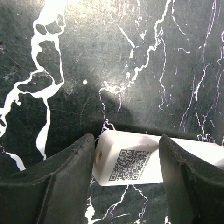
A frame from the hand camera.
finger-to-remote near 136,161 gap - 18 mm
